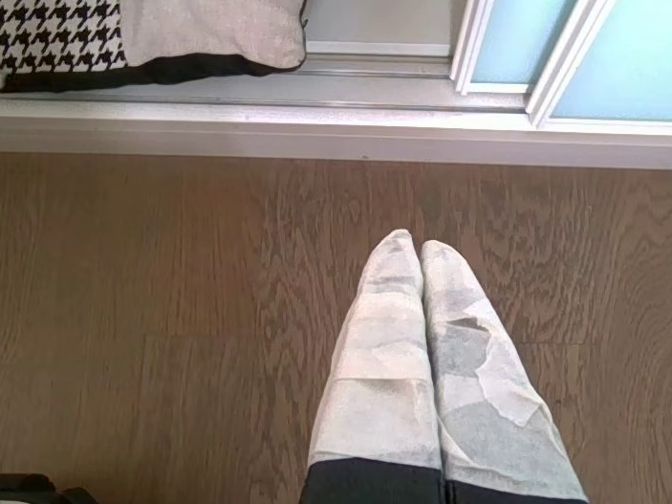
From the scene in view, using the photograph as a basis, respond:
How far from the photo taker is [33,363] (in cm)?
69.2

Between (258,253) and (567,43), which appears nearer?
(567,43)

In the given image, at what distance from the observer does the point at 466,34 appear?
24.15 inches

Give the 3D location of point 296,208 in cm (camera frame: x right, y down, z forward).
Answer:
(-4.5, -5.0, 73.8)

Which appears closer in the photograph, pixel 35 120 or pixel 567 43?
pixel 567 43

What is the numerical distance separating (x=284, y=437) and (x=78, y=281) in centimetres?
29.8

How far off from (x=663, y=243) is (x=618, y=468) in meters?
0.26

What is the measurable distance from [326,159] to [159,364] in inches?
12.12

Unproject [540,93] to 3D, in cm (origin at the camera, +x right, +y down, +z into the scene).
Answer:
(21.1, -16.2, 63.6)

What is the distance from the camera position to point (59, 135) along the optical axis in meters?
0.74

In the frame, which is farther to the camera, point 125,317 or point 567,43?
point 125,317

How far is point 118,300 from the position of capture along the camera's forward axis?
0.71 metres

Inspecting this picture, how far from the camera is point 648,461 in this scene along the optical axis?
2.094 feet

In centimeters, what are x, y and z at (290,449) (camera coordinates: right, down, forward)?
(-4.9, 21.3, 65.6)

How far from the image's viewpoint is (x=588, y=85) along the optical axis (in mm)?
607

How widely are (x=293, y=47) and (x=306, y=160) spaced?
0.19 m

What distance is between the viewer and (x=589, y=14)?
0.52 metres

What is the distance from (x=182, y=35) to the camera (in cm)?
59.6

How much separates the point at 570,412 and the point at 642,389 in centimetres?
8.6

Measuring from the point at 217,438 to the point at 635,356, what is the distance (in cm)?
47.1

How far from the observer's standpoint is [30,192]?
2.477 ft
